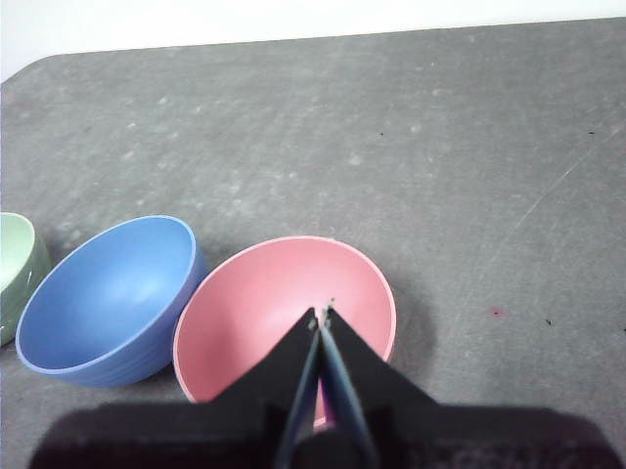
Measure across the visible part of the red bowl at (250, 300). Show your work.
Real span ≈ 14.7 cm
Edges: (175, 335), (388, 286)
Span in the image = √((388 - 175)² + (335 - 286)²) = 219 px
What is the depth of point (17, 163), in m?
0.64
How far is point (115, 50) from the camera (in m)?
0.87
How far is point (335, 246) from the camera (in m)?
0.33
